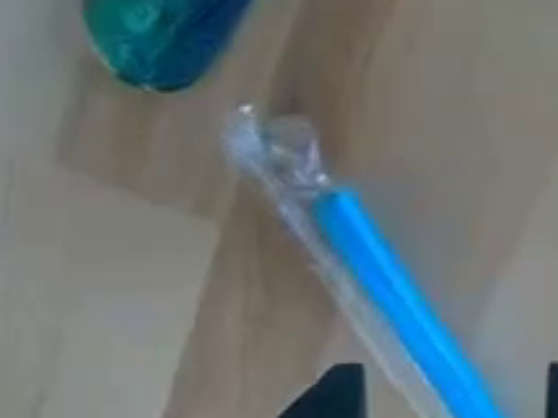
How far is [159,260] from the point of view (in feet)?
0.456

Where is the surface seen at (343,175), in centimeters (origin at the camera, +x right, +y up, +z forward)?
(1.0, 0.5, 13.2)

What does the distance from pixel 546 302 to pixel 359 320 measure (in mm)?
30

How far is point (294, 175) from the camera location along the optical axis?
0.435ft

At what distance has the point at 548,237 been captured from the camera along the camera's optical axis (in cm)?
12.9

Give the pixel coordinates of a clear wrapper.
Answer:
(413, 359)

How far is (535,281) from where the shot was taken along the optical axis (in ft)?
0.431

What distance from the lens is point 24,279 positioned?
143 millimetres

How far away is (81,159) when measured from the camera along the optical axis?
13.7cm

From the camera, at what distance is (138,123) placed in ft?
0.440

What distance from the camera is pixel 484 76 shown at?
0.125m

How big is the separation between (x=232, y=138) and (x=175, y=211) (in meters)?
0.015

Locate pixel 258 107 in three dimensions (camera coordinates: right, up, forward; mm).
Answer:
(-3, 15, 131)

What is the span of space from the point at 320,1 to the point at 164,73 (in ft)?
0.082

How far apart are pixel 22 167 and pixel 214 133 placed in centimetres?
3.1
